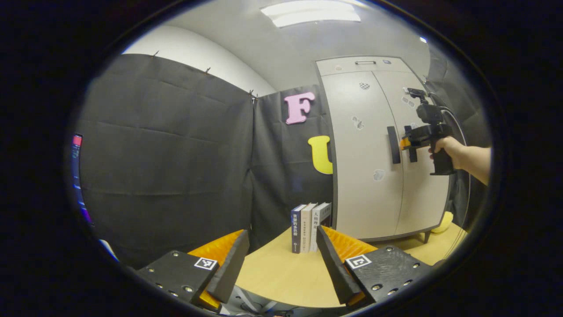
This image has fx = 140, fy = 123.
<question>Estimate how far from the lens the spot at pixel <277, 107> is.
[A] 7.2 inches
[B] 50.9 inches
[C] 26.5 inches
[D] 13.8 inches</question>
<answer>[B] 50.9 inches</answer>
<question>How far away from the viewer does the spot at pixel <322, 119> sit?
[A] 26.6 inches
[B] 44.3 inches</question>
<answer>[B] 44.3 inches</answer>
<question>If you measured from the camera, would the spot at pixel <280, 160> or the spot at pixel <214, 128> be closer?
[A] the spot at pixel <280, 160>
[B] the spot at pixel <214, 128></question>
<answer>[B] the spot at pixel <214, 128></answer>
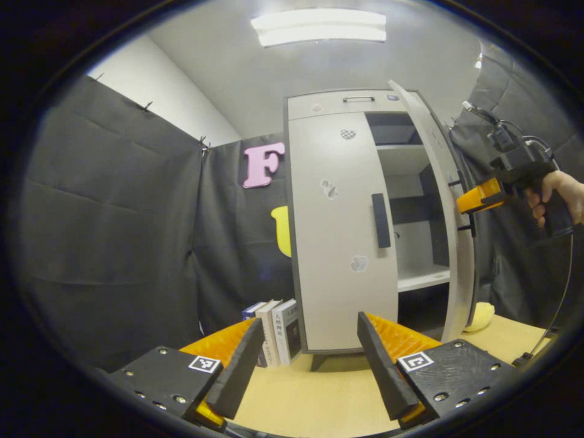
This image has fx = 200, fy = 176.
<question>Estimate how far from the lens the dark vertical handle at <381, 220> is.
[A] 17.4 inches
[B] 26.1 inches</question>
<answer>[A] 17.4 inches</answer>
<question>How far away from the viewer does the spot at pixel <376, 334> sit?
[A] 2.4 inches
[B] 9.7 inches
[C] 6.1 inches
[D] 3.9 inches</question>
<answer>[D] 3.9 inches</answer>
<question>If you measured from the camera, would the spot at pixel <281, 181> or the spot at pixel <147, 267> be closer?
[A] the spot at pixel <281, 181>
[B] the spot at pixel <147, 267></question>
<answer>[B] the spot at pixel <147, 267></answer>
